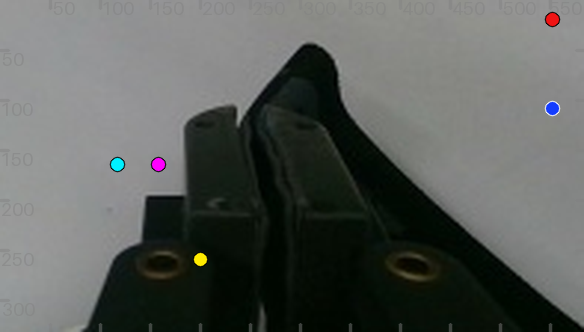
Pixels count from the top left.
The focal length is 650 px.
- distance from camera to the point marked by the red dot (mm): 170
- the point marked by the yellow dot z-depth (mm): 72
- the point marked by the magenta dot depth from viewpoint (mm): 150
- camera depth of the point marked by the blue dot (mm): 157
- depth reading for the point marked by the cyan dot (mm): 150
